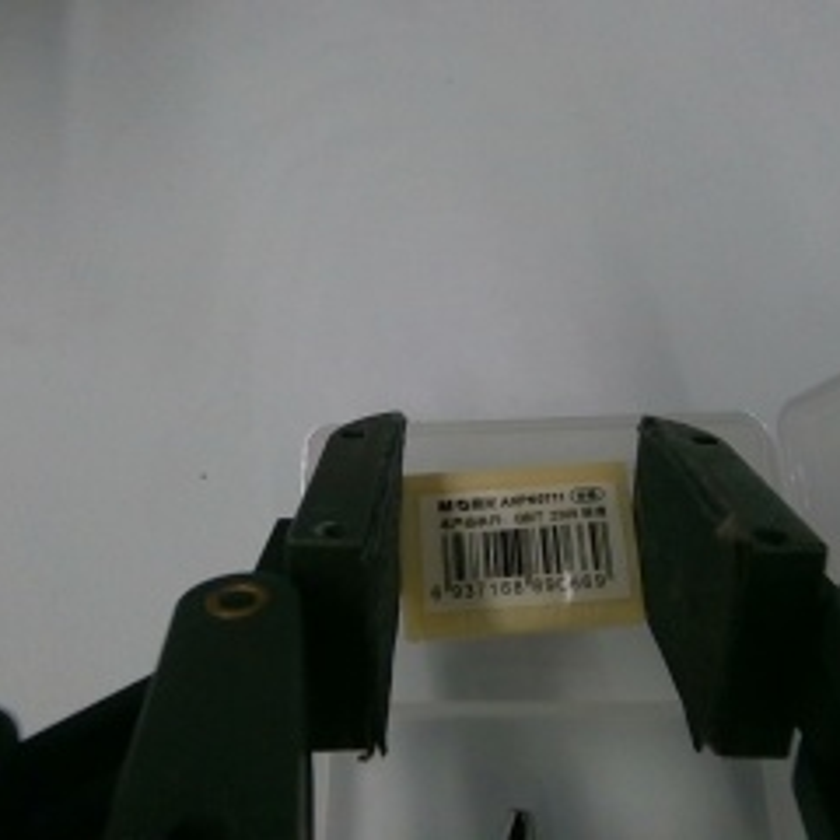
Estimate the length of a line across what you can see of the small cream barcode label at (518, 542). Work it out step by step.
Actual span ≈ 1.8 cm
Edge pixels: (514, 469), (524, 633)
Span in the image = √((524 − 514)² + (633 − 469)²) = 164 px
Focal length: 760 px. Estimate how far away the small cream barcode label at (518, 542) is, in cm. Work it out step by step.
Depth = focal length × actual span / span in the image = 760 × 1.8 / 164 = 8.3 cm
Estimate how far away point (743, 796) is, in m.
0.115
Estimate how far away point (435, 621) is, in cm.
8.6
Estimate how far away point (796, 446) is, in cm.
12.8
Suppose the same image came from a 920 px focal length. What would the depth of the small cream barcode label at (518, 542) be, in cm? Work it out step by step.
Depth = focal length × actual span / span in the image = 920 × 1.8 / 164 = 10.1 cm
